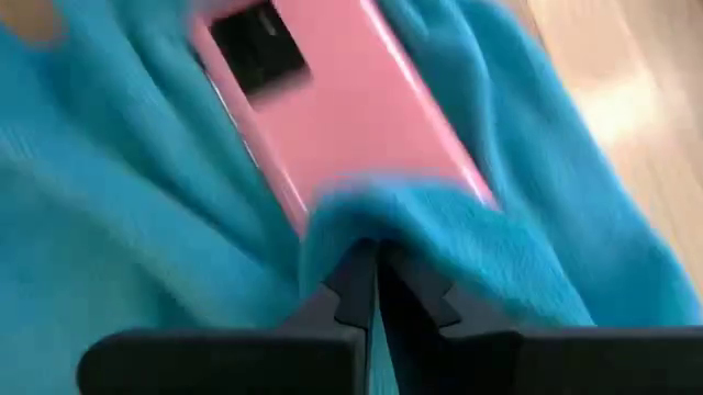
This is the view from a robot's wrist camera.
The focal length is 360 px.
What's the camera's distance to the cloth located at <368, 237> (centimeters)? Digits only.
=> 10.5
What's the depth of the surface at <380, 256> in this frame (centimeters)? Digits only.
=> 9.2
distance from camera to the surface at <570, 181> (centimeters)? Digits only.
=> 14.1
In this picture, how far from the camera is the surface at <597, 271> (centimeters)? Digits only.
=> 13.4
depth of the surface at <573, 213>
Measure in centimeters. Digits only.
=> 13.8
